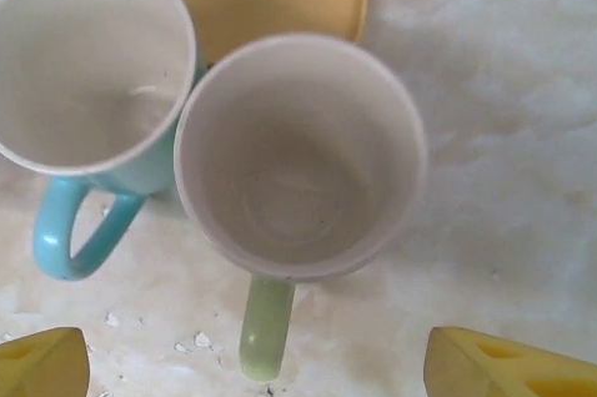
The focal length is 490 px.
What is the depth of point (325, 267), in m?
0.151
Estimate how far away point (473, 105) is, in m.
0.265
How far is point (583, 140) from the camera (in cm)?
25.7
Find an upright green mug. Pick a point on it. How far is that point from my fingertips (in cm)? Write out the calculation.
Where the fingertips would meet: pixel (257, 351), depth ≈ 9.3 cm
Upright green mug: pixel (297, 155), depth ≈ 25.6 cm
Forward = object depth − fingertip depth = 25.6 − 9.3 = 16.3 cm
Right of the fingertips ≈ 2.2 cm
Down from the fingertips ≈ -4.1 cm
Distance = √(forward² + right² + down²) = √(16.3² + 2.2² + (-4.1)²) = 17.0 cm
